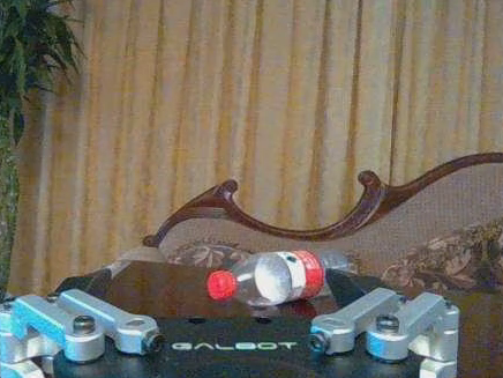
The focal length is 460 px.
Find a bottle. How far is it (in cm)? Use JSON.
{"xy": [272, 276], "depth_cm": 55.6}
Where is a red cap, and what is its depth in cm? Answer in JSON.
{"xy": [222, 281], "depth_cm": 51.3}
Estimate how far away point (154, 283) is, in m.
0.607
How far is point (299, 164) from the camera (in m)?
2.366
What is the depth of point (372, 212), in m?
1.837
